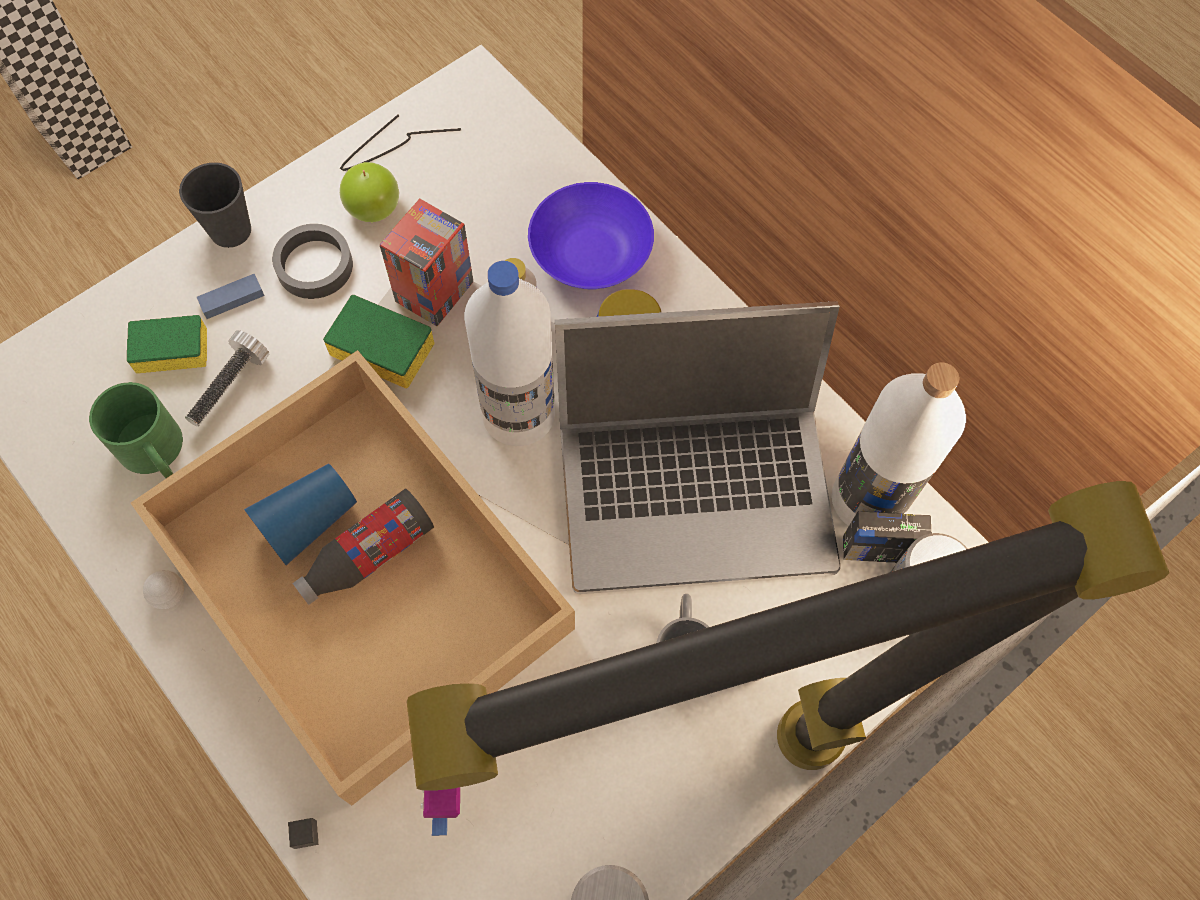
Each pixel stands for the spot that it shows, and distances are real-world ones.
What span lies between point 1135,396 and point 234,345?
1.042m

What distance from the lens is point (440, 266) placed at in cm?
138.5

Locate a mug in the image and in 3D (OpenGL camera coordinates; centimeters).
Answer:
(130, 421), at (-55.8, 3.4, -141.0)

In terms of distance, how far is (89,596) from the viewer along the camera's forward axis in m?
2.099

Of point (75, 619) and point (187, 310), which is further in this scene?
point (75, 619)

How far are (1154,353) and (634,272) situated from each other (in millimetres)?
593

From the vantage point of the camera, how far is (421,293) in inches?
55.62

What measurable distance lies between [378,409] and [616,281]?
1.090 feet

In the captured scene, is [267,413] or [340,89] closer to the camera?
[267,413]

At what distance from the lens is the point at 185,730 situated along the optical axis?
200.8 centimetres

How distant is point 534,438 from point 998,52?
646 millimetres

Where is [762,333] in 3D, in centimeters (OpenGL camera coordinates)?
(17.7, 12.7, -129.3)

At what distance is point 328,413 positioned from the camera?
4.647 ft

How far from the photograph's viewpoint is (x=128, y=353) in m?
1.414

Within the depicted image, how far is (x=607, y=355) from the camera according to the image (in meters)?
1.301

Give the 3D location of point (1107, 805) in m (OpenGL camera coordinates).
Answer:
(0.848, -0.594, -1.980)

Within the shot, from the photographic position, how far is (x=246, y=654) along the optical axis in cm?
122.7

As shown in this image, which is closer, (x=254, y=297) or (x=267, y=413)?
(x=267, y=413)

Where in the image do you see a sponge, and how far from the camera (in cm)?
(167, 344), 142.0 cm
